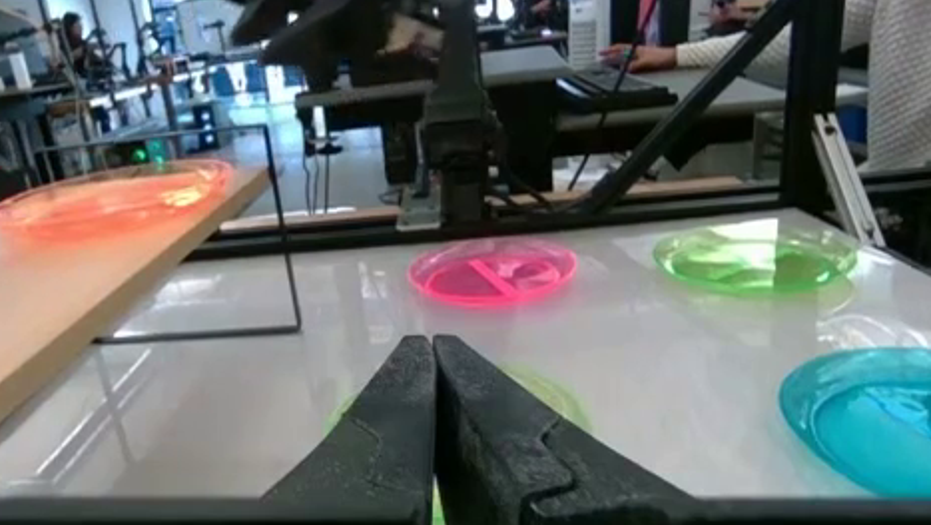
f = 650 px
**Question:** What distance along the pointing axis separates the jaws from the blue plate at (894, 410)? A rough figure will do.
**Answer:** 9 inches

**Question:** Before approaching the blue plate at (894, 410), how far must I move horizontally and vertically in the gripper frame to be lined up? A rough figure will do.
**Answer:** Right 11 inches, then down 6 inches

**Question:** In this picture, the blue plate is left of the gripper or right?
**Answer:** Right

